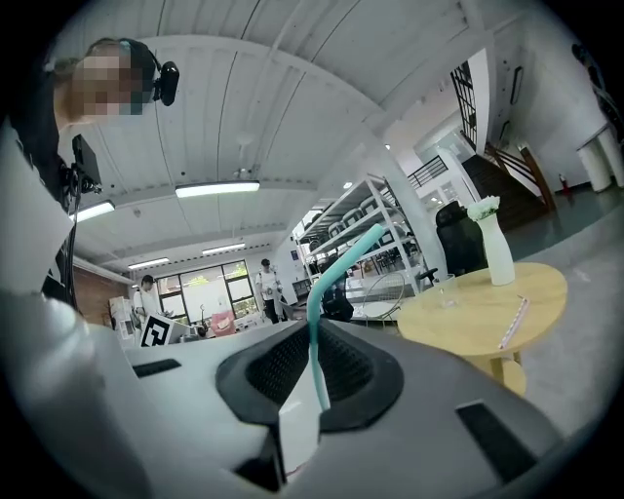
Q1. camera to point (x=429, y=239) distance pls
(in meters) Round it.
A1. 1.51 meters

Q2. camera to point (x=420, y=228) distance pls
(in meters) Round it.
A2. 1.57 meters

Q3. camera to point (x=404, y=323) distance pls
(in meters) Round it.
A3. 0.45 meters

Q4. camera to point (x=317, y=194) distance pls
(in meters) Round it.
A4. 3.11 meters

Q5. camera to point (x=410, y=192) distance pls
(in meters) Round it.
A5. 1.58 meters

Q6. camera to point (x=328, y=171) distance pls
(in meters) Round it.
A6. 2.68 meters

